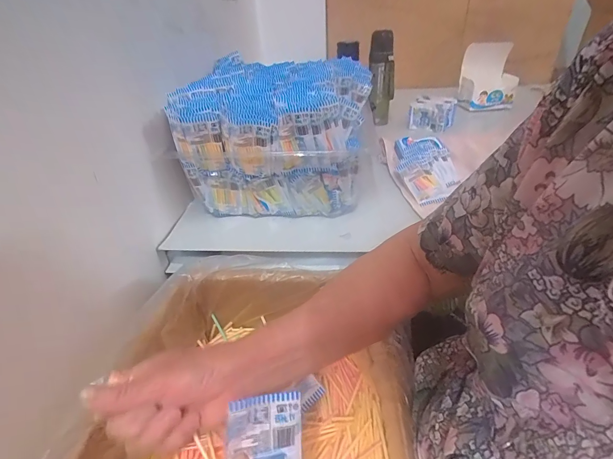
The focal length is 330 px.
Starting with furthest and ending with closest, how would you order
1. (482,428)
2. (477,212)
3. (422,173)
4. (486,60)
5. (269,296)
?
(486,60) → (422,173) → (269,296) → (477,212) → (482,428)

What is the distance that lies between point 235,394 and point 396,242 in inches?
8.25

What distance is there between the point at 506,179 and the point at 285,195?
0.381 meters

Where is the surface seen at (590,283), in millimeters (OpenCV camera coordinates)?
(141, 27, 166)

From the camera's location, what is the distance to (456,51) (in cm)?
146.4

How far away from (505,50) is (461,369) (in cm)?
115.6

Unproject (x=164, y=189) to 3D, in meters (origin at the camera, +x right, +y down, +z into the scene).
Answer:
(-0.273, -0.078, 0.643)

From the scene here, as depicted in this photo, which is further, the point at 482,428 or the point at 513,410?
the point at 482,428

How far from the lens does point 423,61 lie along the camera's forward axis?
4.756 ft

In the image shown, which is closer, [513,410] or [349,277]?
[513,410]

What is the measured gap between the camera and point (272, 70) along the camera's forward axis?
71.1cm

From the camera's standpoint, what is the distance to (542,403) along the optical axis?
178 millimetres

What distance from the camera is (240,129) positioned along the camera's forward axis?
0.482 metres

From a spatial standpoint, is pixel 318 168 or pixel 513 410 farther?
pixel 318 168

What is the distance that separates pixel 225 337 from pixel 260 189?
24.3 cm

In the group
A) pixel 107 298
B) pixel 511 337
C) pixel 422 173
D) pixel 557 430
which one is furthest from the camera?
pixel 107 298

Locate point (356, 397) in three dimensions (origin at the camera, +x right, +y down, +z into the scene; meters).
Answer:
(0.061, 0.203, 0.404)

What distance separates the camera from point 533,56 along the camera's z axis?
4.316 feet

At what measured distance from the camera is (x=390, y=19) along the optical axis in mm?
1256

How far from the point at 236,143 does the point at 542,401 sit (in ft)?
1.487

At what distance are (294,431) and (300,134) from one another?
1.247 ft

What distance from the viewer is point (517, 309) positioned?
0.195m

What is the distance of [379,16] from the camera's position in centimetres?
122.7
